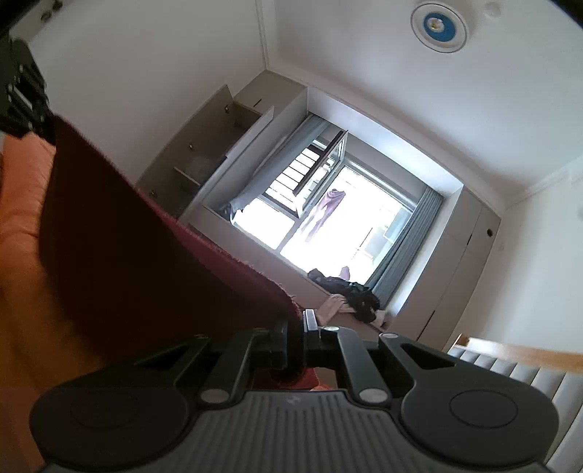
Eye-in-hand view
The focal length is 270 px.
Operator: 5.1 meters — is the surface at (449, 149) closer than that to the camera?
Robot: Yes.
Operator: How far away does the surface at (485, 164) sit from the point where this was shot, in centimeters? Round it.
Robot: 201 centimeters.
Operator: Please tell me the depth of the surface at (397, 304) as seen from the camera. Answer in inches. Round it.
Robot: 85 inches.
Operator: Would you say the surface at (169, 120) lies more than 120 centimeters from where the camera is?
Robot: Yes.
